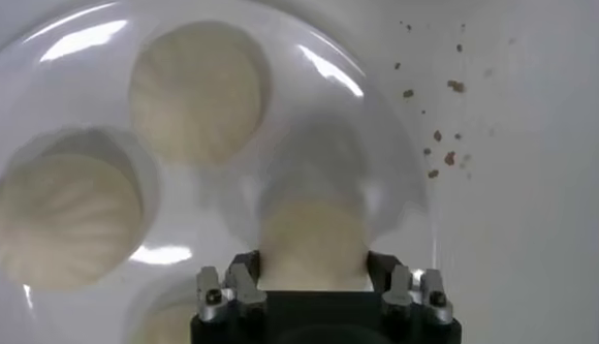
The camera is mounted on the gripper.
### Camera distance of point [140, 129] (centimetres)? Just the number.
21.5

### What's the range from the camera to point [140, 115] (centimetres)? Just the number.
21.1

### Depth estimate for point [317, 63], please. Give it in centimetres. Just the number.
22.9

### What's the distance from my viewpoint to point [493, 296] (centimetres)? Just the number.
27.7

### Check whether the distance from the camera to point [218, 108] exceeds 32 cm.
No

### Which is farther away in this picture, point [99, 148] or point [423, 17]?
point [423, 17]

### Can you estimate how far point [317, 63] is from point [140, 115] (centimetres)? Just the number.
11.9

